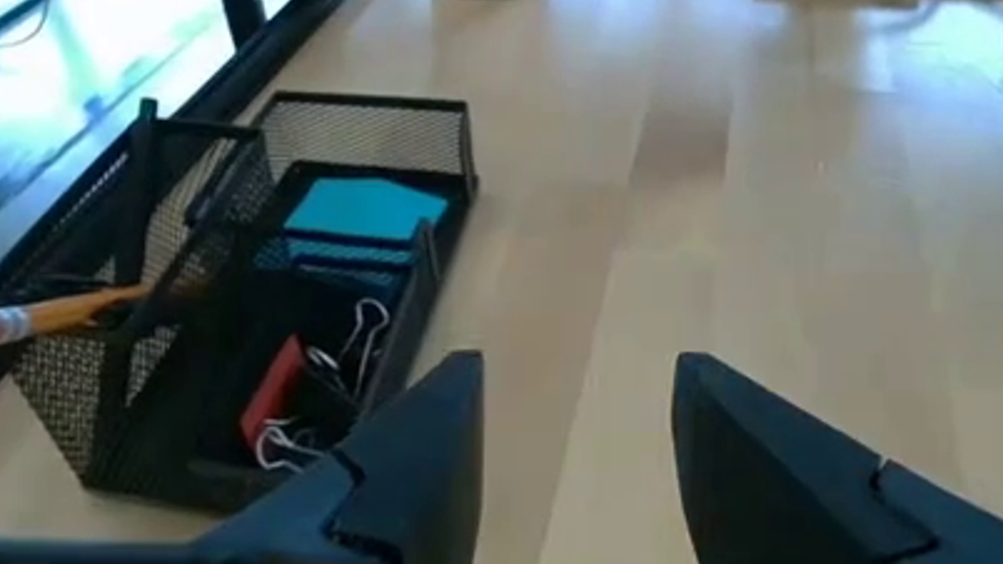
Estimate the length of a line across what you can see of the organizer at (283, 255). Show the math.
True span ≈ 22.2 cm
Opposite edges: (48, 431), (454, 103)
Apparent span = sqrt((454 - 48)^2 + (431 - 103)^2) = 522 px
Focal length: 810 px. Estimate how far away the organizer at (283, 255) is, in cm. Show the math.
Distance from the camera = focal length * true span / apparent span = 810 * 22.2 / 522 = 34.4 cm
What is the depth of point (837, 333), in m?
0.343
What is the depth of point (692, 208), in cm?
40.9
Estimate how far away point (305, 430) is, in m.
0.295
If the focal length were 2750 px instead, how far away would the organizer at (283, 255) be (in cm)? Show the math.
Distance from the camera = focal length * true span / apparent span = 2750 * 22.2 / 522 = 117.0 cm
